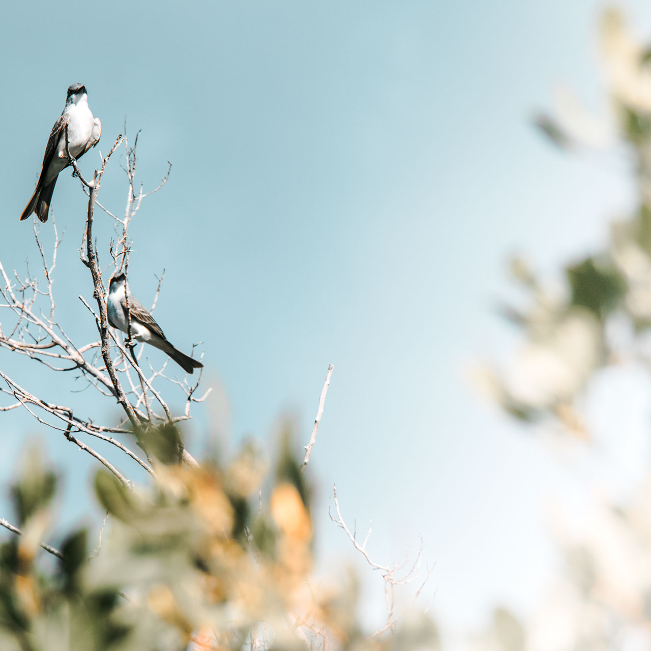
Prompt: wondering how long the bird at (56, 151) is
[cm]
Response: 21.5 centimeters.

